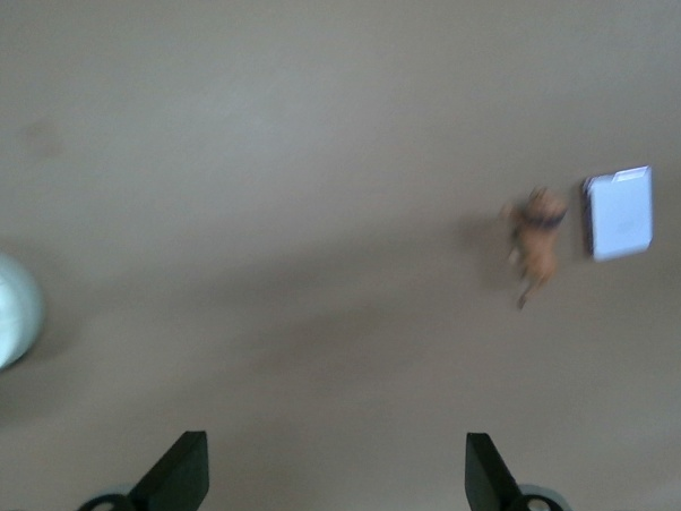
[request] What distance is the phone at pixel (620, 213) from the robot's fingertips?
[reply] about 42.8cm
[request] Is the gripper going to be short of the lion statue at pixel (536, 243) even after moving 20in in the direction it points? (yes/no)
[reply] no
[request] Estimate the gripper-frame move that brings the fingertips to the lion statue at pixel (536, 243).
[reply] right by 19.2cm; up by 7.1cm; forward by 30.9cm
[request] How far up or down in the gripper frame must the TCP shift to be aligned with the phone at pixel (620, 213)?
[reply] up by 10.3cm
